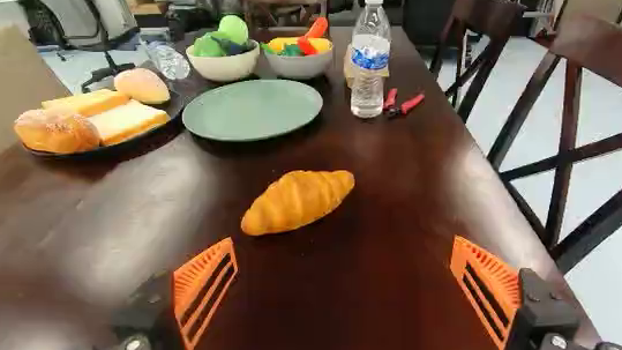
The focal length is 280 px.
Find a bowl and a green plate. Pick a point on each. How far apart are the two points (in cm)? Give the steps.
Bowl: at (223, 68), depth ≈ 60.5 cm
Green plate: at (264, 109), depth ≈ 52.8 cm
Difference across the image ≈ 16.1 cm
Depth difference = 60.5 - 52.8 = 7.7 cm
Total distance = √(difference across the image² + depth difference²) = √(16.1² + 7.7²) = 17.8 cm
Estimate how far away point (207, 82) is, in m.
0.647
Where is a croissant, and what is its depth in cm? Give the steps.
Pixel: (302, 196)
Edge pixels: (242, 223), (351, 174)
Size in pixels = √((351 - 242)² + (223 - 174)²) = 120 px
True size ≈ 13.8 cm
Distance from the camera = focal length · true size / size in pixels = 280 · 13.8 / 120 = 32.2 cm
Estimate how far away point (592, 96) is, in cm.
229.2
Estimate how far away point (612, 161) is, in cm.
160.2
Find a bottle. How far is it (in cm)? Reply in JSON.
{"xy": [372, 34], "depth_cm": 42.3}
